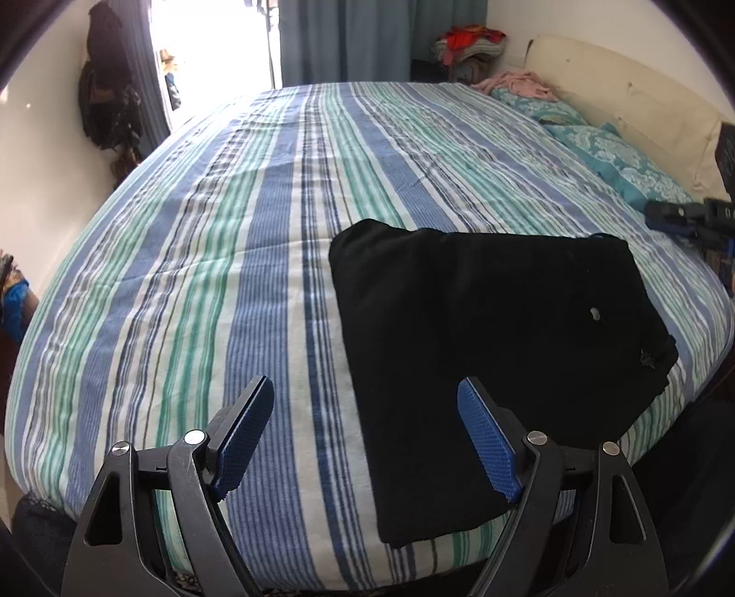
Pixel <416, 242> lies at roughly 23.7 cm from the camera.
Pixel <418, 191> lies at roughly 40.3 cm from the camera.
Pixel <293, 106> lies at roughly 83.5 cm from the camera.
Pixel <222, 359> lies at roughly 21.1 cm from the camera.
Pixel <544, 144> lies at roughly 67.7 cm from the camera.
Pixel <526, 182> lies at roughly 47.7 cm from the camera.
